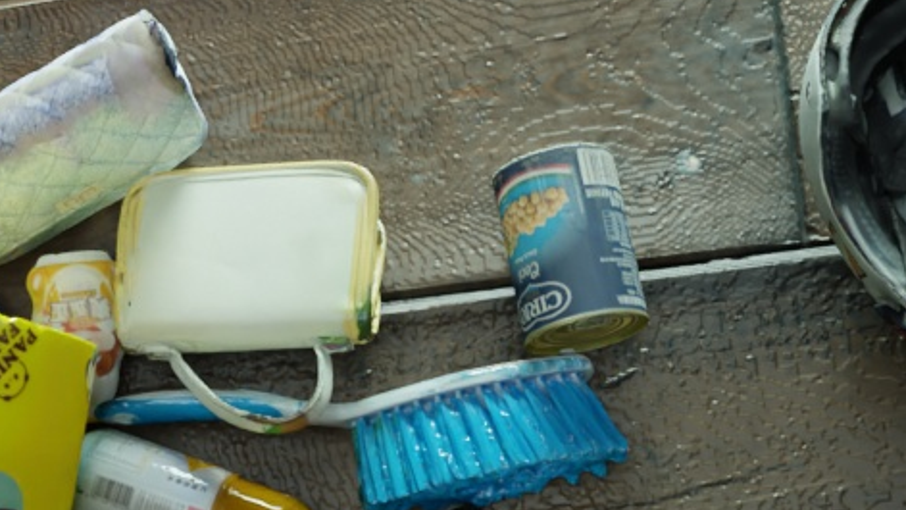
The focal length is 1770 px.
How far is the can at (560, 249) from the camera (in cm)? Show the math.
Edge pixels: (546, 148), (590, 351)
Physical span ≈ 12.5 cm
Span in pixels = √((590 − 546)² + (351 − 148)²) = 208 px
Depth = focal length × physical span / span in pixels = 1770 × 12.5 / 208 = 106.4 cm
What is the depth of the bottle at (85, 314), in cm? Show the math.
Edge pixels: (80, 249), (95, 405)
Physical span ≈ 10.0 cm
Span in pixels = √((95 − 80)² + (405 − 249)²) = 157 px
Depth = focal length × physical span / span in pixels = 1770 × 10.0 / 157 = 112.7 cm
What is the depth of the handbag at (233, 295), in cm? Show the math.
Edge pixels: (114, 296), (381, 298)
Physical span ≈ 16.5 cm
Span in pixels = √((381 − 114)² + (298 − 296)²) = 267 px
Depth = focal length × physical span / span in pixels = 1770 × 16.5 / 267 = 109.4 cm
